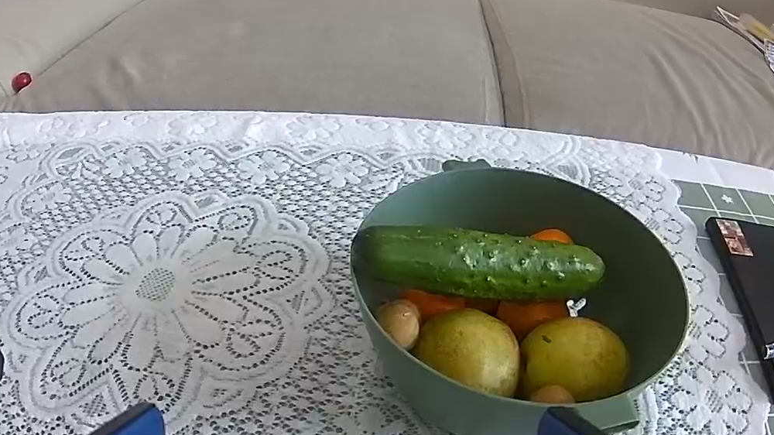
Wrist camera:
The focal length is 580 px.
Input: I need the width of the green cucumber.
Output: Around 3.7 cm
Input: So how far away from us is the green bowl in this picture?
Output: Around 33.7 cm
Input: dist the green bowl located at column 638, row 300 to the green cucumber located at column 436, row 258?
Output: Around 14.4 cm
